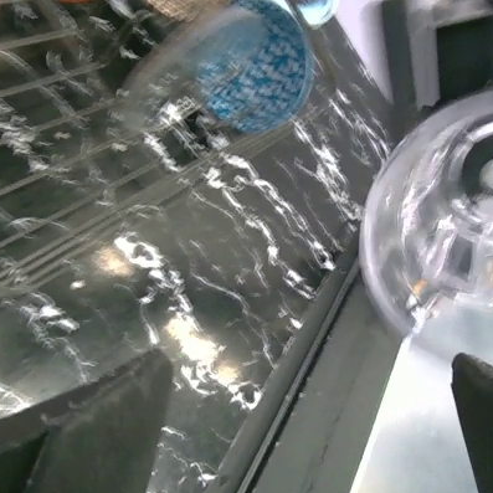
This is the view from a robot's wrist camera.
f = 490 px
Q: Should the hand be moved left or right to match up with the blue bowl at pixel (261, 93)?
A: Left.
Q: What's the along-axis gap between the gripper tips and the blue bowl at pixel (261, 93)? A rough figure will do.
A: About 41 centimetres.
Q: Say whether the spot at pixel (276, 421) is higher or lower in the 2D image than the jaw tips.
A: Lower.
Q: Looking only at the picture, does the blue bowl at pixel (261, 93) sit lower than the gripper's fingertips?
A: No.
